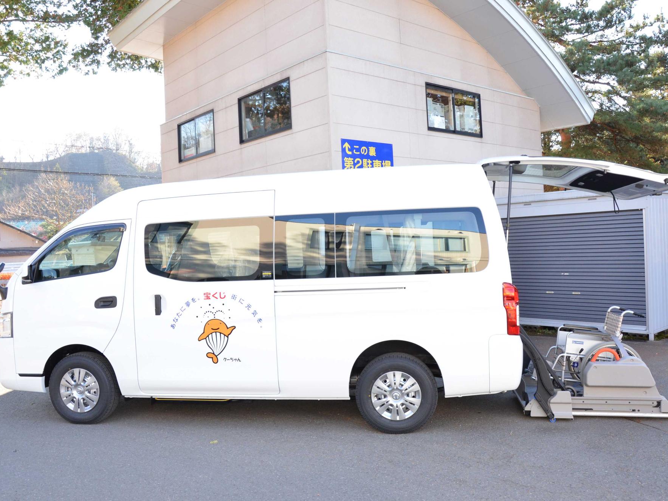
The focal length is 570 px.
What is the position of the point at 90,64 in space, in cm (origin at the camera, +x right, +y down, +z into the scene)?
(-806, -618, 1865)

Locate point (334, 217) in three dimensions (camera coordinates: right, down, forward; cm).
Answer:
(1, -32, 539)

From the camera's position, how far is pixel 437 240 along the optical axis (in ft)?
17.3

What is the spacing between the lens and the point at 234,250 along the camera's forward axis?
5492mm

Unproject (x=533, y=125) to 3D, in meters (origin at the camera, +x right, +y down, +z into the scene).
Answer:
(5.10, -3.20, 14.52)

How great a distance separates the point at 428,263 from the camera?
5.25 meters

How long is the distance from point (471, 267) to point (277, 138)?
22.9ft

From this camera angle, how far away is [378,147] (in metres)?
10.8

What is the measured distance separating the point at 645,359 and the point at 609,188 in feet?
8.92

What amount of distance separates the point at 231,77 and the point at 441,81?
4.65 m

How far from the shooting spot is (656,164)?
21238 millimetres

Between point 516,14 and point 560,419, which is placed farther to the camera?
point 516,14

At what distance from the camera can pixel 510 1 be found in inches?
482

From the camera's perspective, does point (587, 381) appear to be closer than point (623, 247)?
Yes

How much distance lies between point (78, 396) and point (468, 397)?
166 inches

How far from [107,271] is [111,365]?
948mm

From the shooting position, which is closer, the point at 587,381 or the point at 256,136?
the point at 587,381

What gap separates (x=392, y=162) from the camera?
36.2 feet

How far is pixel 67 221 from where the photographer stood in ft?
181

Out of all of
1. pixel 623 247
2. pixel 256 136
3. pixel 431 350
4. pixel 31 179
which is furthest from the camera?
pixel 31 179

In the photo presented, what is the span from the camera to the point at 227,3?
12681 mm

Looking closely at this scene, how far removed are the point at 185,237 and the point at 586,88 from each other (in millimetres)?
20250

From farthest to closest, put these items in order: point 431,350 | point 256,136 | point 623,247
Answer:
point 256,136 → point 623,247 → point 431,350
